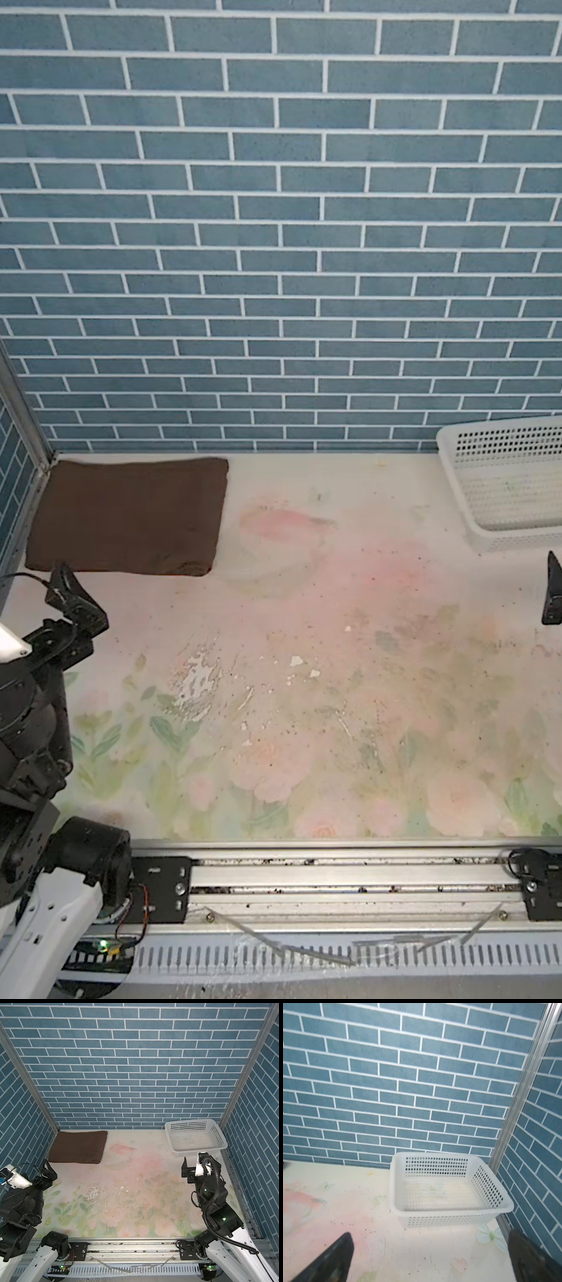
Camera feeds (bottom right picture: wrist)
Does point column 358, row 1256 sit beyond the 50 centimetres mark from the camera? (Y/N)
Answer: N
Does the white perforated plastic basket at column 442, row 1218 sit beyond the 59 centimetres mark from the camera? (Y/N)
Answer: N
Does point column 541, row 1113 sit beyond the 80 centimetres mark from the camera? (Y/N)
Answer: N
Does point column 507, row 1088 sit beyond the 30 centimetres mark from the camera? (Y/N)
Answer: Y
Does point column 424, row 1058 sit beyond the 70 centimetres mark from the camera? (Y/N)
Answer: N
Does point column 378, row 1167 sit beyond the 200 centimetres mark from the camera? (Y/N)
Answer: N
